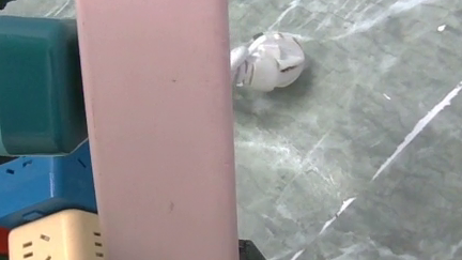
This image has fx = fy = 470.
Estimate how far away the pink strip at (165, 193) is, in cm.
9.0
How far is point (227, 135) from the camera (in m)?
0.086
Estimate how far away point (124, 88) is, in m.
0.081
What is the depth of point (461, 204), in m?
0.229
